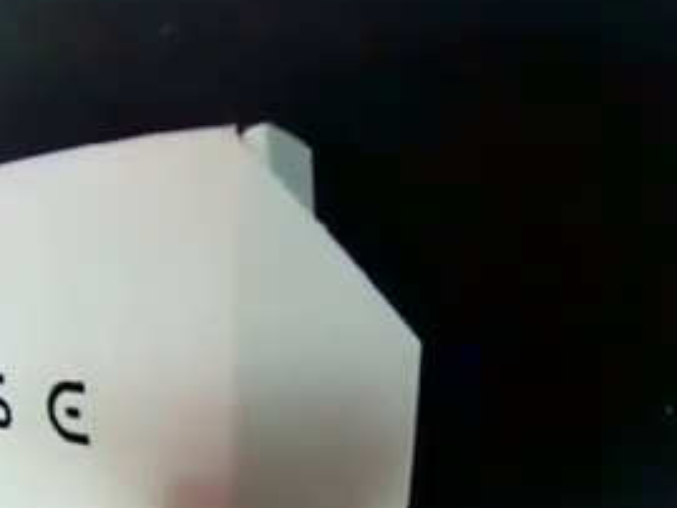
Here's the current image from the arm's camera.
spatial distance the spot at pixel x=419, y=71 to the card seen at x=101, y=383 - 10.7 centimetres.
farther one between the card seen at x=101, y=383 and the spot at pixel x=479, y=119 - The spot at pixel x=479, y=119.
sensor-to-spot at pixel x=300, y=388 distance - 10.8 centimetres.
